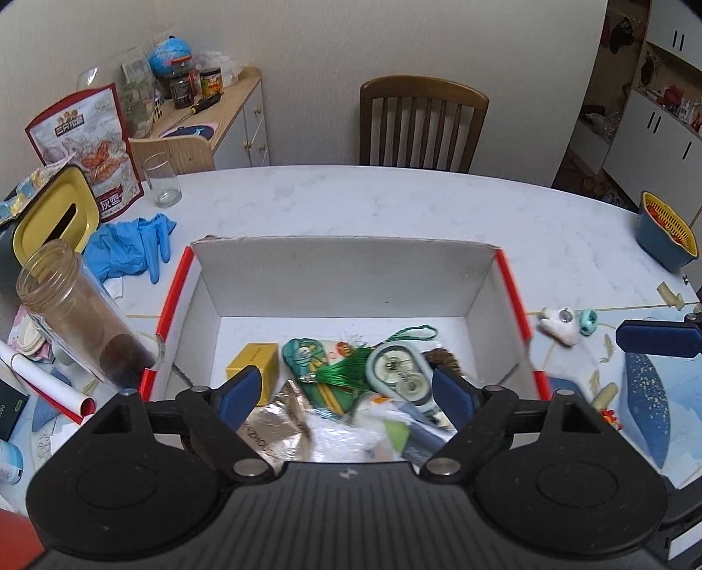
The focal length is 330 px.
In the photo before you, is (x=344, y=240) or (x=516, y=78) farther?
(x=516, y=78)

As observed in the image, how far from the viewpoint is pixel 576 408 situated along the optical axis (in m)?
0.07

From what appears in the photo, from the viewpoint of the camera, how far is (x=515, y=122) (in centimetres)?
105.4

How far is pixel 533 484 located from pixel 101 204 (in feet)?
2.01

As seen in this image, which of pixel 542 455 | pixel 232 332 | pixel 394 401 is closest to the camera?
pixel 542 455

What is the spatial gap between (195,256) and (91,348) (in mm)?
123

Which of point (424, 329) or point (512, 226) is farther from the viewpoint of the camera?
point (512, 226)

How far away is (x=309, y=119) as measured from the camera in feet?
3.47

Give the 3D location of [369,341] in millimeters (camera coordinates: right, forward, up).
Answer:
(23, 331, -50)

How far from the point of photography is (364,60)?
890 mm

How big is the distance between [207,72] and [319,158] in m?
0.57

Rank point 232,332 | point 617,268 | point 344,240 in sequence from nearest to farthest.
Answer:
point 344,240
point 232,332
point 617,268

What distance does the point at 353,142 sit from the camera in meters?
1.14

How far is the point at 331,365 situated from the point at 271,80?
1046 mm

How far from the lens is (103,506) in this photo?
0.121 feet

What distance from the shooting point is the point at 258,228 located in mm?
437

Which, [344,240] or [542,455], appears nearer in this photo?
[542,455]

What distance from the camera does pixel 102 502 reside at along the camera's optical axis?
3.8 centimetres

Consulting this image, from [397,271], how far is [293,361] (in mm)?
122

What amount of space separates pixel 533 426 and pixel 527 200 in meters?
0.55

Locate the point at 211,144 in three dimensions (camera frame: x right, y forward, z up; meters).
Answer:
(-0.262, 0.552, 0.287)

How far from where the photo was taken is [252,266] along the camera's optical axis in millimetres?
290

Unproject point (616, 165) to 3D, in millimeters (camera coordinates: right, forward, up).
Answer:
(2116, 1780, 991)
